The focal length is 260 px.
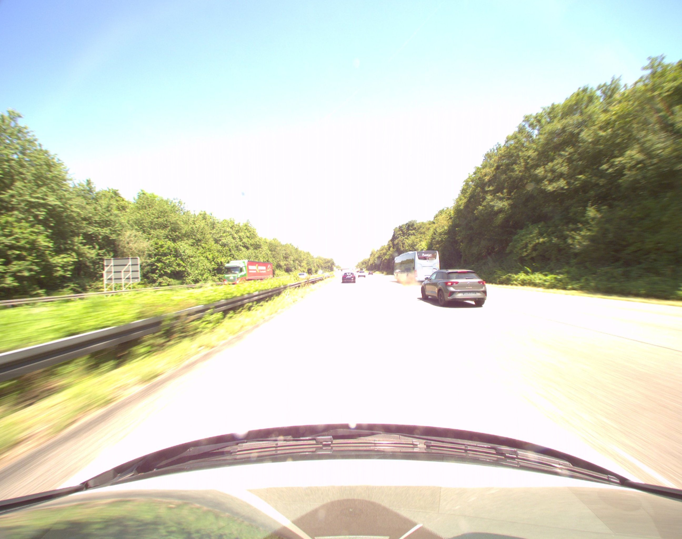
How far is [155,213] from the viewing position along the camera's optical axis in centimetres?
4062

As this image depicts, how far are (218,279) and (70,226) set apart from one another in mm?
24657

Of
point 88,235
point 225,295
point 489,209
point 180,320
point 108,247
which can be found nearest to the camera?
point 180,320

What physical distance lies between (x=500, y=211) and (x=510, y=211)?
563 cm

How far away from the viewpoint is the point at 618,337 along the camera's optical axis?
5.54 meters

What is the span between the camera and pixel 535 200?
25839mm

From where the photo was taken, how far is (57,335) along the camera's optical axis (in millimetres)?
3227

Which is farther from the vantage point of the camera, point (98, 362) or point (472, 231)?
point (472, 231)

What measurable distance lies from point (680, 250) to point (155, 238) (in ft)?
180

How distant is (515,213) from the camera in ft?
92.0

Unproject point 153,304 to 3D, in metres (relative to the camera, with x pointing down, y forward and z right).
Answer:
(0.66, 4.70, -3.54)

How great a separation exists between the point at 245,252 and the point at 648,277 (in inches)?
2720

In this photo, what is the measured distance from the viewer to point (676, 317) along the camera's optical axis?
7418 mm

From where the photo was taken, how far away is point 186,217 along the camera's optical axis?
49307 millimetres

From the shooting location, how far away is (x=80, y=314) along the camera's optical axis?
4257mm

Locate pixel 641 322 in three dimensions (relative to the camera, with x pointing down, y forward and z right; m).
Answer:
(1.45, 6.94, 8.05)

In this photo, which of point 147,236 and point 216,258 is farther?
point 216,258

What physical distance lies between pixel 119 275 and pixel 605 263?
44331 millimetres

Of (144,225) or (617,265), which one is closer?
(617,265)

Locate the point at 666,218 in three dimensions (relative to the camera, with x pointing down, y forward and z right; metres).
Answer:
(-2.59, 13.60, 17.09)

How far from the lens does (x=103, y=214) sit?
3087cm

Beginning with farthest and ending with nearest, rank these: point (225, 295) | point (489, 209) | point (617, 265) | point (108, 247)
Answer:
point (108, 247) > point (489, 209) > point (617, 265) > point (225, 295)

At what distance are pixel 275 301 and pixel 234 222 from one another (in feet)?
222
